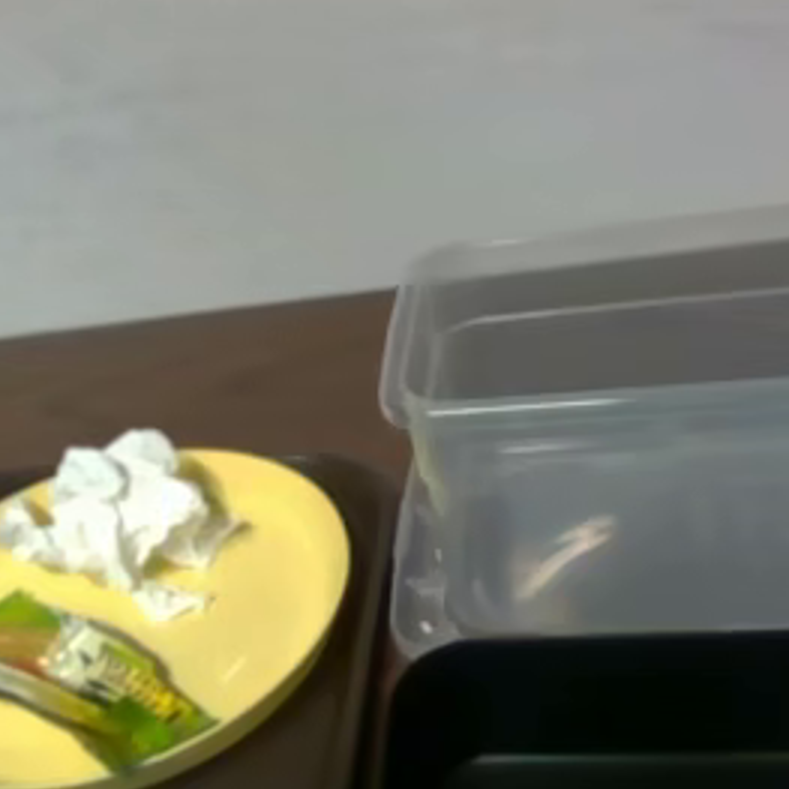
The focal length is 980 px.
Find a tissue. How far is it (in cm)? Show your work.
Pixel: (130, 514)
Edges: (95, 577), (161, 432)
Size in the image = sqrt((161 - 95)^2 + (577 - 432)^2) = 159 px
Physical size ≈ 6.4 cm
Distance = focal length * physical size / size in the image = 980 * 6.4 / 159 = 39.4 cm
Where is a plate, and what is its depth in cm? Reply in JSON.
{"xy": [238, 649], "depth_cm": 35.2}
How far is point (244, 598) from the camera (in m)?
0.375
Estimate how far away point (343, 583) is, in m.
0.355
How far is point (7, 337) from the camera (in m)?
0.658
